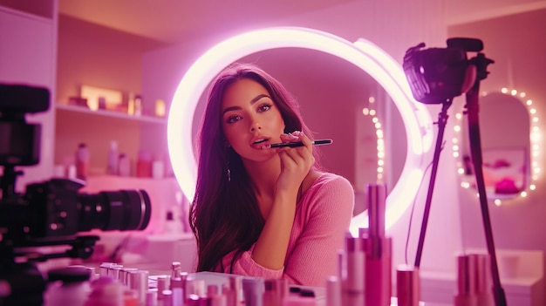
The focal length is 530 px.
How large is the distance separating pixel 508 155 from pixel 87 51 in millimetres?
1955

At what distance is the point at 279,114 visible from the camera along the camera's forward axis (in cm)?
114

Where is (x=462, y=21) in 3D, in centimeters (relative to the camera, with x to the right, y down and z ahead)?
(73, -51, 203)

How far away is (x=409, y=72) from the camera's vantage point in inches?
40.2

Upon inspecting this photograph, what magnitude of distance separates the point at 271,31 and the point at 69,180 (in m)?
0.71

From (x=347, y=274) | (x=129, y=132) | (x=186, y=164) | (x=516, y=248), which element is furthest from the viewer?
(x=129, y=132)

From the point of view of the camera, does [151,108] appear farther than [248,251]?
Yes

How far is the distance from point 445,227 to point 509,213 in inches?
16.8

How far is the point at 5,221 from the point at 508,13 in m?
1.96

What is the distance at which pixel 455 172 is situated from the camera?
1.88 meters

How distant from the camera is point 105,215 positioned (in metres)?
0.67

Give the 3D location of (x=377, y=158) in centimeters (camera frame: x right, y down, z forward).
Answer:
(38, 2, 191)

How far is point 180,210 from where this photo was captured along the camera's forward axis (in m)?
2.43

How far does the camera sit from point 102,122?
98.0 inches

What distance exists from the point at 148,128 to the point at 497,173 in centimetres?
168

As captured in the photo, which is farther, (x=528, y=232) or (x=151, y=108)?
(x=151, y=108)

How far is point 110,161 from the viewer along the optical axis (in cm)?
240

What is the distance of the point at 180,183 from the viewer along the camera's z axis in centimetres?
131

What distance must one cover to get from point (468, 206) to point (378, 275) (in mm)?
1628

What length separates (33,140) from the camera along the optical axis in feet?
1.97

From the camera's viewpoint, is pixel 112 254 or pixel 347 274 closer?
pixel 347 274

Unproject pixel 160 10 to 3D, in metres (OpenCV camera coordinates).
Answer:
(-0.49, -0.62, 2.30)

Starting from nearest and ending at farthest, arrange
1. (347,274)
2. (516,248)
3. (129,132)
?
(347,274)
(516,248)
(129,132)
